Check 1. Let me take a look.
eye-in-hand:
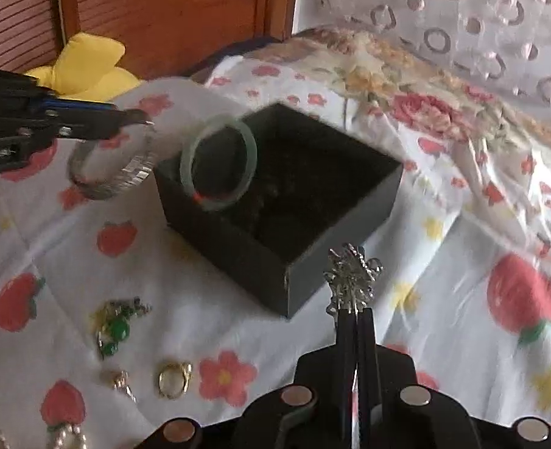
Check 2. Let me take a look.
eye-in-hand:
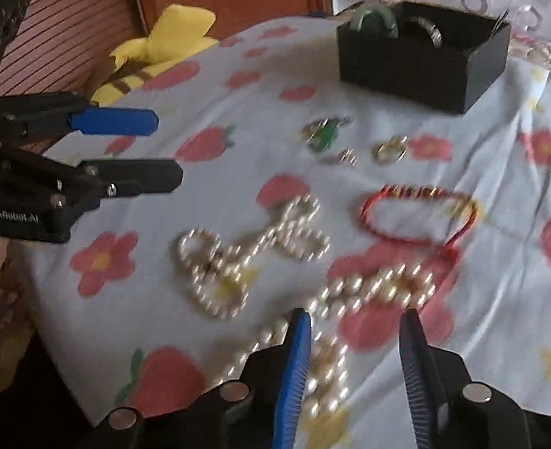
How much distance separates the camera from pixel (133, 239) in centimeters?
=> 24
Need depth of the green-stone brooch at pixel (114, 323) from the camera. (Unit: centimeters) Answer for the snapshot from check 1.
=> 23
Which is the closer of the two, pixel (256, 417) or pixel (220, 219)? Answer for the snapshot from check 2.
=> pixel (256, 417)
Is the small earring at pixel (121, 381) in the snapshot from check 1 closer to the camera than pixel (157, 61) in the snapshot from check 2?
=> Yes.
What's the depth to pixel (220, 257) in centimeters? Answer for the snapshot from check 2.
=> 21
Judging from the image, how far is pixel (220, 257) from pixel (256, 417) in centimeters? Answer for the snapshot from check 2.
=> 15
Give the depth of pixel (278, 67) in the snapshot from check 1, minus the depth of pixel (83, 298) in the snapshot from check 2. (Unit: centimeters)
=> 79
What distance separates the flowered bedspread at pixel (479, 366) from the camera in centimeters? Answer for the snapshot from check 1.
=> 20
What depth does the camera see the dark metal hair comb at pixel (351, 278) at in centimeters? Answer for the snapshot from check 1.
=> 14
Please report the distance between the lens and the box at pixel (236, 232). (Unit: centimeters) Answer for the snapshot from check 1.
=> 20
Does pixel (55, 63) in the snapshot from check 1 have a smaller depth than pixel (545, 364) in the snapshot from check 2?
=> No.
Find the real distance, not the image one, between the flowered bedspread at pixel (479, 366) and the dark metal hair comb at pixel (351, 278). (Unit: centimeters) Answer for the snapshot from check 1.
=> 14
